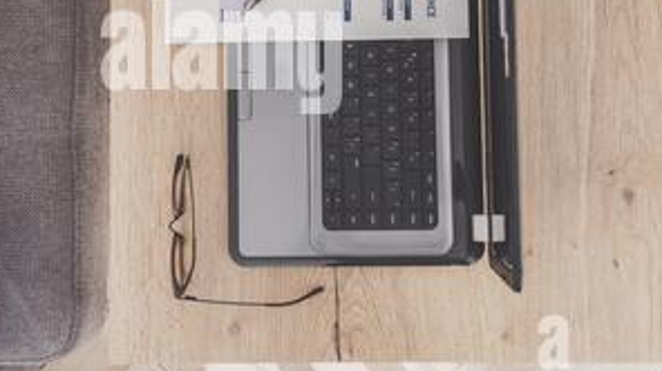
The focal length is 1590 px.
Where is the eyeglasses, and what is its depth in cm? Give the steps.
Pixel: (191, 244)
Edges: (173, 170), (249, 307)
Size in pixels = √((249 − 173)² + (307 − 170)²) = 157 px
Real size ≈ 15.0 cm
Depth = focal length × real size ÷ size in pixels = 1590 × 15.0 ÷ 157 = 151.9 cm
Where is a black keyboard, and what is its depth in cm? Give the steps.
Pixel: (383, 141)
Edges: (374, 231), (392, 41)
Size in pixels = √((392 − 374)² + (231 − 41)²) = 191 px
Real size ≈ 18.1 cm
Depth = focal length × real size ÷ size in pixels = 1590 × 18.1 ÷ 191 = 150.7 cm
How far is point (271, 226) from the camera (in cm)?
151.6
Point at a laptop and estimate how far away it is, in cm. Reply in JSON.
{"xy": [390, 130], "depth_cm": 150.3}
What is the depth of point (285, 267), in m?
1.52
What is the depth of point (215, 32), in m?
1.53
